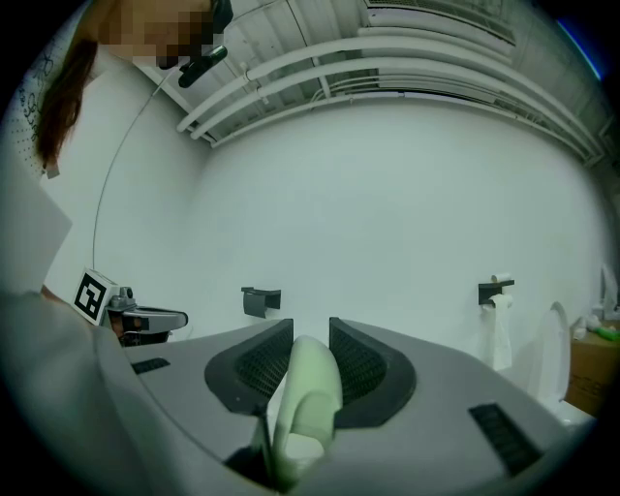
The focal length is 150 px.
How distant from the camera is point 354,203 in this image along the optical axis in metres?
0.720

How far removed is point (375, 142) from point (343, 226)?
620mm

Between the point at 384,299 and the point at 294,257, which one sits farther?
the point at 294,257

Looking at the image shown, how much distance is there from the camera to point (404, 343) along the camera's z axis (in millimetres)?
62

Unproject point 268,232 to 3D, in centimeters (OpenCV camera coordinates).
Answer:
(-25.0, -8.4, 83.6)

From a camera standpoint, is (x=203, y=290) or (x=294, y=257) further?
(x=203, y=290)

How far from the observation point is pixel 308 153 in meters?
0.912

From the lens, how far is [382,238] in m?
0.635

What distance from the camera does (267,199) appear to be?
0.907 m

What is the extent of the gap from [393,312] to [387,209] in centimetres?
47.5

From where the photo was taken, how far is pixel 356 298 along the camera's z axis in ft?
1.980

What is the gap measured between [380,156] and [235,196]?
3.415ft

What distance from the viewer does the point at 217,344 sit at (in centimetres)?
6.0

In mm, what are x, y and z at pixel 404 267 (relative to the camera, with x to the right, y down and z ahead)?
(406, 94, 574)

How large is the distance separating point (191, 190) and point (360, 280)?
186.1 centimetres

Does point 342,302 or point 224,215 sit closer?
point 342,302

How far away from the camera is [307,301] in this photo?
0.667 meters

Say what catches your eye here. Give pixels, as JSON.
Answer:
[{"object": "handle", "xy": [308, 387]}]
